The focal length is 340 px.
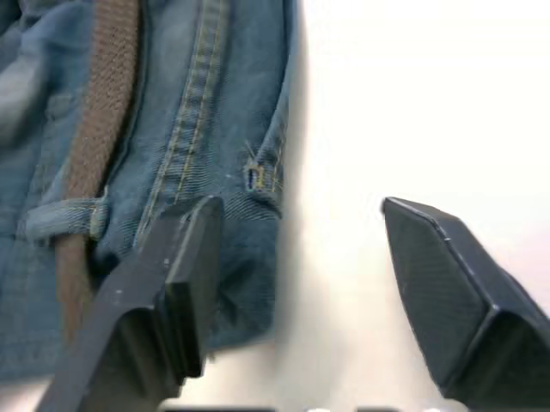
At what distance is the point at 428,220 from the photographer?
2.92 inches

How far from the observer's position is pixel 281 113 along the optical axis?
124 mm

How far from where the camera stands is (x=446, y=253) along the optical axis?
0.067 meters

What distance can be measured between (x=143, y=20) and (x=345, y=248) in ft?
0.510

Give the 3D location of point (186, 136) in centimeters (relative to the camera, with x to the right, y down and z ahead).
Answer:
(-3.4, -2.7, 13.0)

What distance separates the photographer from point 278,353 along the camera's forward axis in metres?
0.106

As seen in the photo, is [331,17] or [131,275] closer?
[131,275]

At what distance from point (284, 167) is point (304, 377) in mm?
72

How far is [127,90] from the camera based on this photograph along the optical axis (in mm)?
155

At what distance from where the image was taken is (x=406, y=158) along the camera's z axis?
0.116 meters

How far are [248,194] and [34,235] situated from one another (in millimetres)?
94

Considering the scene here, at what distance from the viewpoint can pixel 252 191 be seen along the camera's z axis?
0.110 m

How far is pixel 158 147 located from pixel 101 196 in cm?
3.0

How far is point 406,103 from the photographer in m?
0.122

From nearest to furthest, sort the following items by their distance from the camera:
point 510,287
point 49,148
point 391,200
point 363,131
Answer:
point 510,287, point 391,200, point 363,131, point 49,148

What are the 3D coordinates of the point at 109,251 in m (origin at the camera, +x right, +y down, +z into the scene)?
(-0.057, 0.016, 0.117)

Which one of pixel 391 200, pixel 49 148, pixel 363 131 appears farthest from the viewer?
pixel 49 148

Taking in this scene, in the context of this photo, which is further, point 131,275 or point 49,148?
point 49,148

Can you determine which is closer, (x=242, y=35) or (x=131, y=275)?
(x=131, y=275)

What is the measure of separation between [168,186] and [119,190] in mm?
23

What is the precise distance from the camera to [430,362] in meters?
0.073

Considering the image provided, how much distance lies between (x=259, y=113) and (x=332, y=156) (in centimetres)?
3.2

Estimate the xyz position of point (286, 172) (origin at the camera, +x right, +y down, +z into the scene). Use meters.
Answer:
(0.005, -0.013, 0.128)
